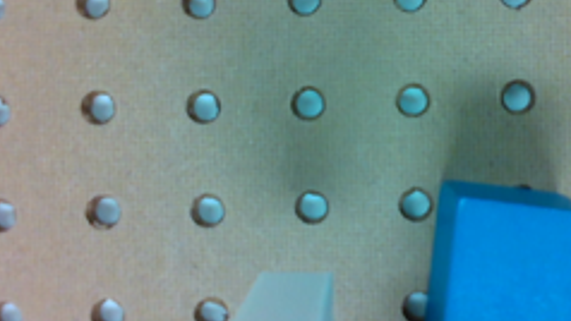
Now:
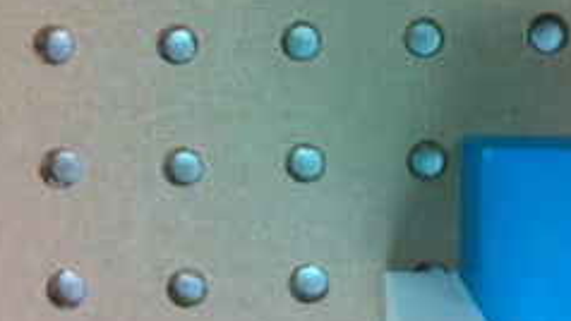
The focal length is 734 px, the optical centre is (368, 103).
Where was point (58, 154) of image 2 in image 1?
[101, 200]
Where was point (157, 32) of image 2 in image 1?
[186, 96]
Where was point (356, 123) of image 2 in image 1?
[355, 173]
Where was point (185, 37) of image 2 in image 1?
[210, 99]
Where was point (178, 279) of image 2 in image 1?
[204, 306]
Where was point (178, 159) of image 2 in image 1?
[203, 203]
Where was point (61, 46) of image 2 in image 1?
[104, 108]
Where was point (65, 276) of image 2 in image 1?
[107, 304]
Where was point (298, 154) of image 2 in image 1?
[306, 199]
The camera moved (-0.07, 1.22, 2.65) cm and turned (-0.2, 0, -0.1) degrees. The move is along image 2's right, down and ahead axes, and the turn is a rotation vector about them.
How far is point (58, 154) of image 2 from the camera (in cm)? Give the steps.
In image 1: (101, 200)
Lens distortion: small
Without the rotation = (101, 200) rotated by (0.2, 0, 0.1) degrees = (101, 197)
Parallax in x = 101 − 58 = 43 px
Pixels from centre = 101 − 368 = -267 px
Depth = (focal length × move right − pixels from centre × move ahead) ÷ parallax = (734 × (-0.07) − (-267) × 2.65) ÷ 43 = (-51.38 − (-707.55)) ÷ 43 = 656.17 ÷ 43 = 15.3 cm
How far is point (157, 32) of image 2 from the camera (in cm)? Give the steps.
In image 1: (186, 96)
Lens distortion: small
Without the rotation = (186, 96) rotated by (0.2, 0, 0.1) degrees = (186, 93)
Parallax in y = 93 − 32 = 61 px
Pixels from centre = 93 − 103 = -10 px
Depth = (focal length × move down − pixels from centre × move ahead) ÷ parallax = (734 × 1.22 − (-10) × 2.65) ÷ 61 = (895.48 − (-26.5)) ÷ 61 = 921.98 ÷ 61 = 15.1 cm
